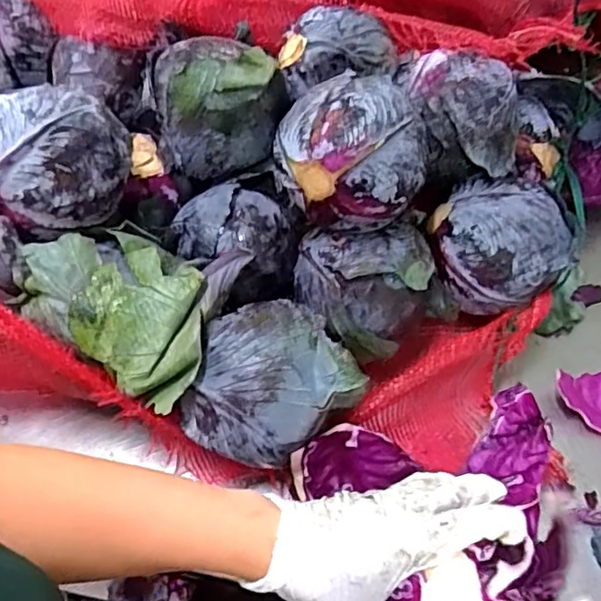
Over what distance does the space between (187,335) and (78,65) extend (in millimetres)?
320

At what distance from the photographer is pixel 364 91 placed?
0.468 meters

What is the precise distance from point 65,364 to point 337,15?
405mm

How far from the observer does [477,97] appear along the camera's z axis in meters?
0.512

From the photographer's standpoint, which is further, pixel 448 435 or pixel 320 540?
pixel 448 435

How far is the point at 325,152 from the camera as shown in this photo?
0.460 meters

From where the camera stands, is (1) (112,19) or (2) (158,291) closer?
(2) (158,291)

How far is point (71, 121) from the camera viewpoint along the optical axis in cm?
46.2

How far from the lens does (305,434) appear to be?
0.451 meters

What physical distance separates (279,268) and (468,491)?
0.263 metres

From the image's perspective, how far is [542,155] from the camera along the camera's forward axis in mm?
617

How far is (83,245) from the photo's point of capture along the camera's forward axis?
473 mm

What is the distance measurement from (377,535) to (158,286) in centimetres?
26.0

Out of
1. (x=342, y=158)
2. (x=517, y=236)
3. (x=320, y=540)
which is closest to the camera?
(x=320, y=540)

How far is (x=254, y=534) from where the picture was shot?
13.83 inches

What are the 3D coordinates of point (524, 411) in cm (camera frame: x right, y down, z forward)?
(18.2, 9.0, 46.5)

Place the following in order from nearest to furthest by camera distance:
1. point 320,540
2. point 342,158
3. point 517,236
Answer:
point 320,540
point 342,158
point 517,236

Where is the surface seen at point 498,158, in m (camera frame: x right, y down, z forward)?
(0.188, -0.135, 0.544)

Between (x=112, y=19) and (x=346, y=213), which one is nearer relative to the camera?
(x=346, y=213)

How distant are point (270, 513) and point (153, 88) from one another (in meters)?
0.393

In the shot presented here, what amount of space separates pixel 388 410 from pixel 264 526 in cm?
21.2

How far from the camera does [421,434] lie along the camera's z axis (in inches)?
21.11

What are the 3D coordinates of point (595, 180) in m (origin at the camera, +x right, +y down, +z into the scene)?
(0.332, -0.136, 0.645)
